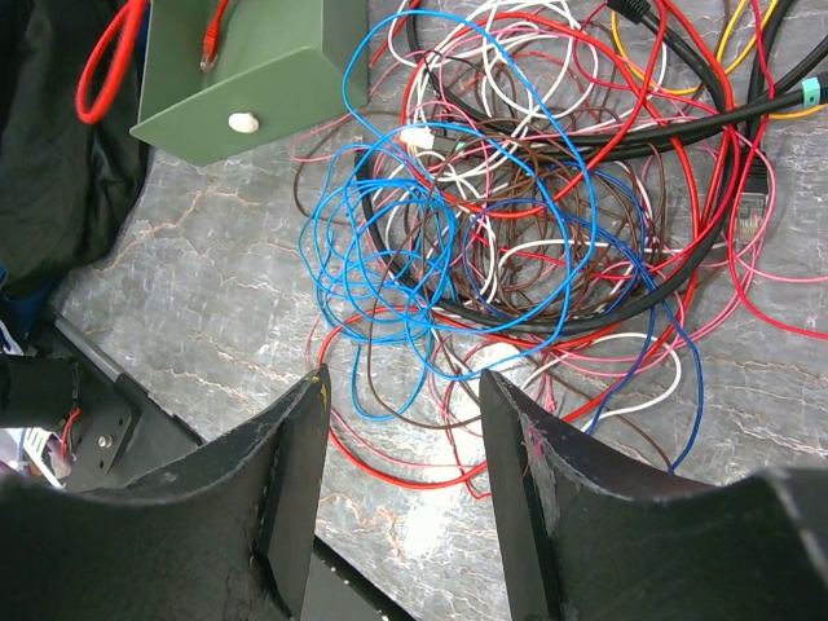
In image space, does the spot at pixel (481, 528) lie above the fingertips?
no
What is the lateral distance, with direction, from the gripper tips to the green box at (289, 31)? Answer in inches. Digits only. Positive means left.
3.9
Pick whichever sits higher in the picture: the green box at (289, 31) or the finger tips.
the green box at (289, 31)
